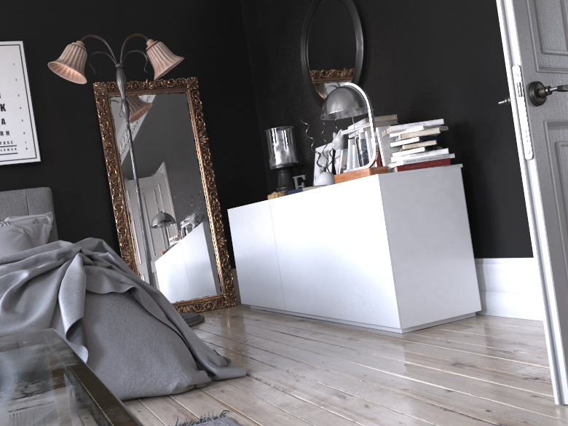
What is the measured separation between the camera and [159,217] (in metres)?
5.81

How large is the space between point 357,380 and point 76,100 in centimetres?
407

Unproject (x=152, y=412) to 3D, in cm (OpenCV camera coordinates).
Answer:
(-55, 83, 265)

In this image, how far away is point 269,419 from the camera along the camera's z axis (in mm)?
2340

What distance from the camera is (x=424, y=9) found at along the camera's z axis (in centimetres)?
400

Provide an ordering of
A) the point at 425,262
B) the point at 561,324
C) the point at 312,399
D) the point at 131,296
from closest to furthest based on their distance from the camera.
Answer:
the point at 561,324 → the point at 312,399 → the point at 131,296 → the point at 425,262

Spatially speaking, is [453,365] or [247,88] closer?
[453,365]

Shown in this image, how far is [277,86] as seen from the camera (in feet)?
19.5

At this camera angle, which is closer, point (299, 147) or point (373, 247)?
point (373, 247)

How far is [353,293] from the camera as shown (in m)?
3.89

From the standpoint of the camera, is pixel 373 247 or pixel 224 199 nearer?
pixel 373 247

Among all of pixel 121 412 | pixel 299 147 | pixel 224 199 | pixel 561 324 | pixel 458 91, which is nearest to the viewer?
pixel 121 412

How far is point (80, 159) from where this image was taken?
569 cm

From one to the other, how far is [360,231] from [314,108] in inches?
75.4

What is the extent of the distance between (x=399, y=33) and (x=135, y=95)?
2.68m

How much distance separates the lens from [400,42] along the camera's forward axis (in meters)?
4.24

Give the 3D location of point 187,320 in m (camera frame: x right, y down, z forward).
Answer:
(-0.75, 0.84, 5.00)

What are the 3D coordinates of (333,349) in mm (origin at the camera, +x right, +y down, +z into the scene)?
(263, 720, 3413)

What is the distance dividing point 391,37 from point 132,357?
271 centimetres

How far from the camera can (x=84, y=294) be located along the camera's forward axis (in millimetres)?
2929

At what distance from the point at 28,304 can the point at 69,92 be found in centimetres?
329

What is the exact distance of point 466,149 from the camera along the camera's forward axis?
382 cm

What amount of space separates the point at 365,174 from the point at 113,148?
2.84 metres
